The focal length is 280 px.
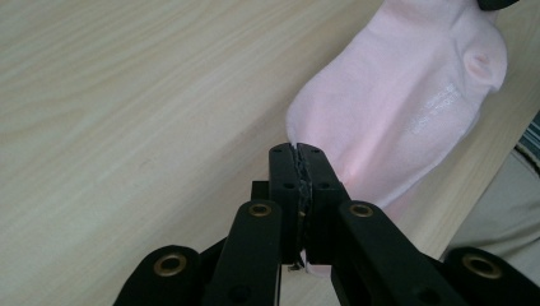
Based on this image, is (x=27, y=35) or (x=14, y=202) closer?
(x=14, y=202)

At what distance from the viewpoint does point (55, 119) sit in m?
0.19

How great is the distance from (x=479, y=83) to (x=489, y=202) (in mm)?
97

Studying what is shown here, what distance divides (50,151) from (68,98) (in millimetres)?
39

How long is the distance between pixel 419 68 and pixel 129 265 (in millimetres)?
207

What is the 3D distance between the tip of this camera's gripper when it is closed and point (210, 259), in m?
0.06

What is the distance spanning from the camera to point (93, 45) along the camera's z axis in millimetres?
211

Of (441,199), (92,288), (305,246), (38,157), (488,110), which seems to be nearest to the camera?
(305,246)

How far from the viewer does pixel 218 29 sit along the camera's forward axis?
0.23 meters

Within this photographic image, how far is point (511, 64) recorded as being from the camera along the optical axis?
0.26m

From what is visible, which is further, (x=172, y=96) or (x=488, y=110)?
(x=488, y=110)

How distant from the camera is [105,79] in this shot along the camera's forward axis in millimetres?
201

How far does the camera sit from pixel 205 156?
0.19 metres

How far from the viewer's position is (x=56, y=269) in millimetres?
156

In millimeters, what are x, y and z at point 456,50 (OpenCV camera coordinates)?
(112, -62, 165)

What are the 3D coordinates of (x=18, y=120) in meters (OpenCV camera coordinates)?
(-0.168, -0.022, 0.183)

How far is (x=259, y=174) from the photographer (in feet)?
0.62

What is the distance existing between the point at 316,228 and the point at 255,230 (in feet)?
0.08

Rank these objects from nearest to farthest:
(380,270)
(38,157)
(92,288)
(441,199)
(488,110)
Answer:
(380,270)
(92,288)
(38,157)
(441,199)
(488,110)

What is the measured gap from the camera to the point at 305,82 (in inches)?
8.78

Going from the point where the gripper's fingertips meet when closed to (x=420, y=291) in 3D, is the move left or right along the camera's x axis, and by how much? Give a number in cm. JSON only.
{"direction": "right", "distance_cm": 1.7}

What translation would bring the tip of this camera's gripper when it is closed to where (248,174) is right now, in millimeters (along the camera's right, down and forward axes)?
(-24, 7, 75)

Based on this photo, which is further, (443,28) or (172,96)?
(172,96)

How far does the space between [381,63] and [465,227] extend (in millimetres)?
135

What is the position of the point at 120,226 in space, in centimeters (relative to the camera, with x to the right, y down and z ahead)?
(-9.1, 4.4, 16.7)

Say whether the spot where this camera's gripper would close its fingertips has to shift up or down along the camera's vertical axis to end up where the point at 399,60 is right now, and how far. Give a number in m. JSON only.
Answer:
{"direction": "up", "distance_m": 0.063}

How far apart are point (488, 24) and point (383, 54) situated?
0.233 ft
